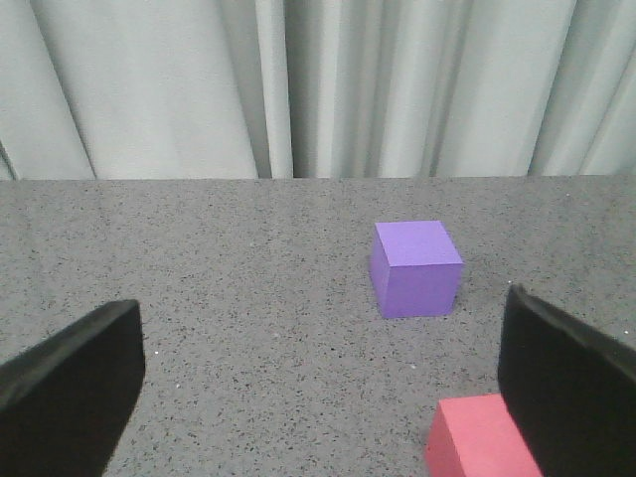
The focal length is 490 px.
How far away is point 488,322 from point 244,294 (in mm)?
214

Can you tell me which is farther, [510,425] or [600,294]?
[600,294]

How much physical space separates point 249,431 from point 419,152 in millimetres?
408

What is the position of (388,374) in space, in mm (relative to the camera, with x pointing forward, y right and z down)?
(373, 53, 120)

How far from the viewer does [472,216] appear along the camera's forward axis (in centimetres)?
55.7

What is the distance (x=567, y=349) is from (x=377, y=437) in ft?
0.94

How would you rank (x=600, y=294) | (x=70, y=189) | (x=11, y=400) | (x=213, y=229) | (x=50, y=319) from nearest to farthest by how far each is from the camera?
1. (x=11, y=400)
2. (x=50, y=319)
3. (x=600, y=294)
4. (x=213, y=229)
5. (x=70, y=189)

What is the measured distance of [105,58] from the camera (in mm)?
527

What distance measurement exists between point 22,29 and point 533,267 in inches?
22.04

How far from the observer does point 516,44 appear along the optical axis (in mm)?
548

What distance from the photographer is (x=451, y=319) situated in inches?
16.61

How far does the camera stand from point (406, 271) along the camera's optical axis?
391mm

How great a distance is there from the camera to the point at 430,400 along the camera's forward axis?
1.164 ft

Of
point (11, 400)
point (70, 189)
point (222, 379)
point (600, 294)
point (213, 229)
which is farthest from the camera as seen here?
point (70, 189)

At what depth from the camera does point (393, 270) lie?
15.35 inches

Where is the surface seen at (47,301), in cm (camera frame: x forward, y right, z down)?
(43.0, -23.7, 7.4)

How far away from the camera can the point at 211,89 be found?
0.55 meters

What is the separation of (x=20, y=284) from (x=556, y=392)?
0.48 meters

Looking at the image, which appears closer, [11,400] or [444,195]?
[11,400]

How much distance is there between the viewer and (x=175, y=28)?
507mm

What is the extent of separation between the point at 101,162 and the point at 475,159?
1.534 ft

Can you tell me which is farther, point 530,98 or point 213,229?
point 530,98

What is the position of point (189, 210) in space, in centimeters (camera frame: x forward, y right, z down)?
(54.9, -14.6, -0.7)
